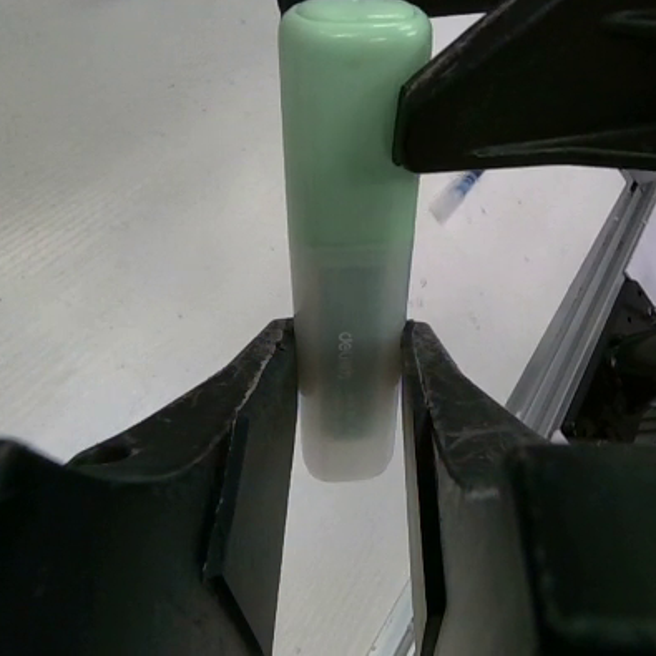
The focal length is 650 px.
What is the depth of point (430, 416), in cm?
9.0
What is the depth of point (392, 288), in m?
0.125
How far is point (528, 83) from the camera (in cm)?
9.7
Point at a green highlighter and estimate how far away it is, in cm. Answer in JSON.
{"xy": [351, 50], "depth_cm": 9.5}
